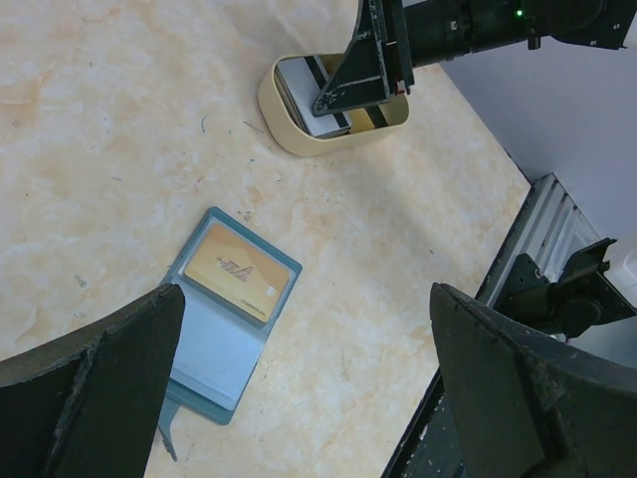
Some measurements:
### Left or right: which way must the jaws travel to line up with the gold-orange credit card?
left

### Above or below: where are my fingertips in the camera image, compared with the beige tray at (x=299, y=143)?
below

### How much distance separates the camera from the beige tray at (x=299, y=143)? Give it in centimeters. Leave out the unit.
44.6

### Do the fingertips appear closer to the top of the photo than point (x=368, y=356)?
yes

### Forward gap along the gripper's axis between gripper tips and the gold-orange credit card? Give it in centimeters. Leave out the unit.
14.3

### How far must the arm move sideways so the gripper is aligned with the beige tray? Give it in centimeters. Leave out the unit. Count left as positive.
0.6

